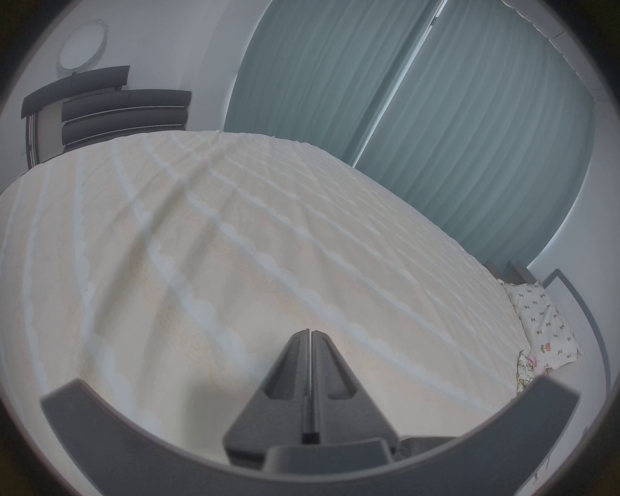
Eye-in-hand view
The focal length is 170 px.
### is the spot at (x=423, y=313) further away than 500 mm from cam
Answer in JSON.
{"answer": false}

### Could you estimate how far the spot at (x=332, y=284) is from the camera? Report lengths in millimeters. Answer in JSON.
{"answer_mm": 175}

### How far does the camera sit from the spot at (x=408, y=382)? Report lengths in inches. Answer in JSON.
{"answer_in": 4.6}

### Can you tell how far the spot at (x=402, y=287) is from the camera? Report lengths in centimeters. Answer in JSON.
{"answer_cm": 22.4}

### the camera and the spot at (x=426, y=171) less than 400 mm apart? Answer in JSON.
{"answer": false}

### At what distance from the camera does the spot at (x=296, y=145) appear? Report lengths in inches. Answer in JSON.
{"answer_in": 29.0}

